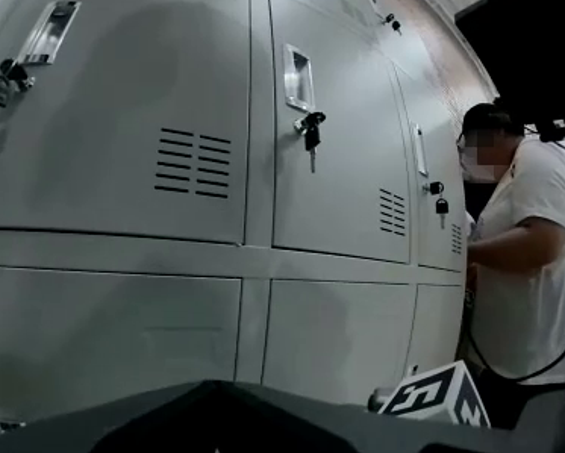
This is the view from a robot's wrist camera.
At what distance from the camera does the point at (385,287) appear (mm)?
approx. 325 mm

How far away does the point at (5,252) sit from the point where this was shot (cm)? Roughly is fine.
approx. 9 cm

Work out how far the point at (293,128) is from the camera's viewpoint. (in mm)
approx. 265 mm

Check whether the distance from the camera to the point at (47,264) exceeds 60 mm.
yes

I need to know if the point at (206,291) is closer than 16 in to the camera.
yes

